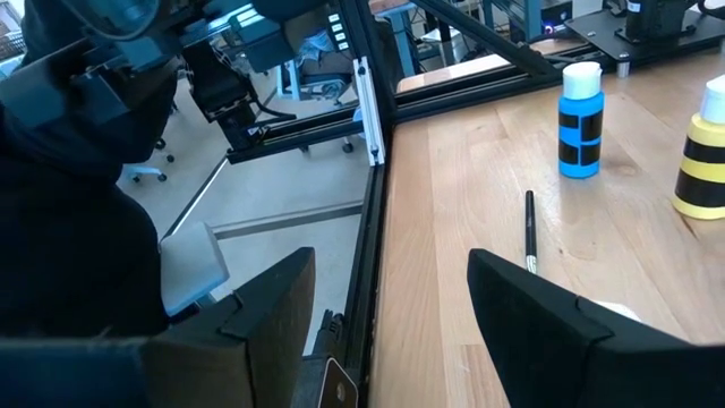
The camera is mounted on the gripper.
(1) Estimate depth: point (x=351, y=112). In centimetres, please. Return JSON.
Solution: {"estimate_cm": 59.6}
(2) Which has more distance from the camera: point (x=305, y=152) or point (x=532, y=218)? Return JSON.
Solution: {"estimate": "point (x=305, y=152)"}
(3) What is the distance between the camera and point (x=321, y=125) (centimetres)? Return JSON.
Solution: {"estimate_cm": 60.7}
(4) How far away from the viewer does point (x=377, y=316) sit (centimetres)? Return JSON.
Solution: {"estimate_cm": 29.3}
